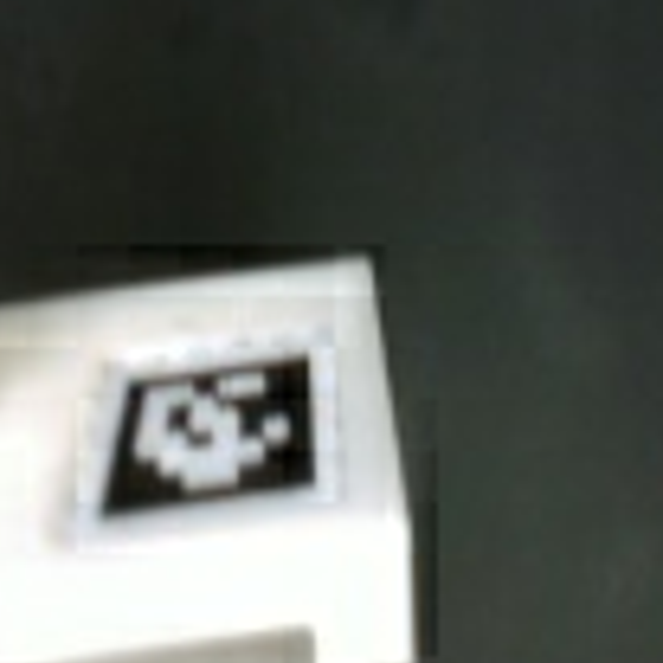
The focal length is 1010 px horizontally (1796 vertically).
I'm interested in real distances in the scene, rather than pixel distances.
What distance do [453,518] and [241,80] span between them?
0.06 meters

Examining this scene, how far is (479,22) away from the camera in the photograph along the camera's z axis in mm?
169

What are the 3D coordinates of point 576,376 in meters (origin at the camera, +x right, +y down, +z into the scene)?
(0.044, 0.005, 0.184)

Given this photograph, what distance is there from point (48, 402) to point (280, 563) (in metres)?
0.04

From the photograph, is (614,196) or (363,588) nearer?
(363,588)

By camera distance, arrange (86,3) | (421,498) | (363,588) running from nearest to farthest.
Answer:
(363,588) → (86,3) → (421,498)

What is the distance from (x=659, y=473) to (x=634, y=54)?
46mm

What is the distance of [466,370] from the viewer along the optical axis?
18.3 cm

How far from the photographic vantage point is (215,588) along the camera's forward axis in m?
0.09

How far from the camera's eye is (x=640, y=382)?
0.18 metres

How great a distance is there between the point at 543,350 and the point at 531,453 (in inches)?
0.45

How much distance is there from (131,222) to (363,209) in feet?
0.13

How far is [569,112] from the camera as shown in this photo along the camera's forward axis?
0.568ft

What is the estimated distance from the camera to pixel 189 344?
0.376ft

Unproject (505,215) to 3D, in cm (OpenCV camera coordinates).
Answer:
(3.0, -1.1, 17.7)

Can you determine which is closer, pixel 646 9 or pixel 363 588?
pixel 363 588

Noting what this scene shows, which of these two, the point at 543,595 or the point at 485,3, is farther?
the point at 543,595

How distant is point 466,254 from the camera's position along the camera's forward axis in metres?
0.18

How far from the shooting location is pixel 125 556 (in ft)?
0.29

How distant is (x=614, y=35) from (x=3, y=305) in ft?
0.35

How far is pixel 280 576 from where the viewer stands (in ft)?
0.29

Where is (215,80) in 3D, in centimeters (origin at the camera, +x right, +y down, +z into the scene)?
(-1.9, -2.4, 16.9)

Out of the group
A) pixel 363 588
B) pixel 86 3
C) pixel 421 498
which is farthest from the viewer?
pixel 421 498
